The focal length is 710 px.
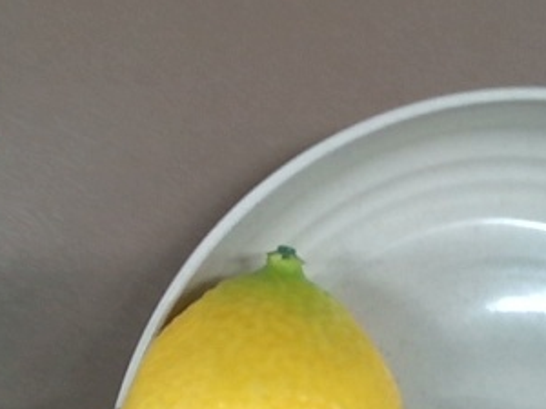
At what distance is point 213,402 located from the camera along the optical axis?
127mm

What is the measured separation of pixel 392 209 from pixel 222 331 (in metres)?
0.06

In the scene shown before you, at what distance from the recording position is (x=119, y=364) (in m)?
0.18

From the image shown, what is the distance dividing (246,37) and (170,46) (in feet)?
0.07

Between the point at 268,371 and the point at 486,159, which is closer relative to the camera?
the point at 268,371

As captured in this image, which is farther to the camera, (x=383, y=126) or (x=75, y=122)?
(x=75, y=122)

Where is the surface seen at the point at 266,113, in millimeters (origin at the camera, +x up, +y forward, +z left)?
(24, 187, 2)

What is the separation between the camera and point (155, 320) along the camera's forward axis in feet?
0.54

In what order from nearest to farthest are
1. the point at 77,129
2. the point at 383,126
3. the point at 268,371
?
the point at 268,371 → the point at 383,126 → the point at 77,129

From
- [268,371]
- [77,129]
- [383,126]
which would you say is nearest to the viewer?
[268,371]

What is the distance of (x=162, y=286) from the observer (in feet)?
0.60

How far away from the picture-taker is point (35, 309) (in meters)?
0.18

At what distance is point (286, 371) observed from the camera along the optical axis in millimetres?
130

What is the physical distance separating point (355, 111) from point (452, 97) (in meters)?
0.03

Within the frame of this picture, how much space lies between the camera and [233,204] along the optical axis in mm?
185

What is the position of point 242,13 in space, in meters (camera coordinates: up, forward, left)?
(0.051, 0.189, 0.008)

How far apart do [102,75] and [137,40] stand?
0.01 meters

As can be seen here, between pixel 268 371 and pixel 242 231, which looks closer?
pixel 268 371

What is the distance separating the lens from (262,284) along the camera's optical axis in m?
0.15

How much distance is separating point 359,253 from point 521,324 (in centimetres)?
4.6

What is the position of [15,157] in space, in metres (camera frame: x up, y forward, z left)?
(0.012, 0.186, 0.067)

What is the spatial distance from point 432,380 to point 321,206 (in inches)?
2.05

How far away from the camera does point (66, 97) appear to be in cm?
18.7
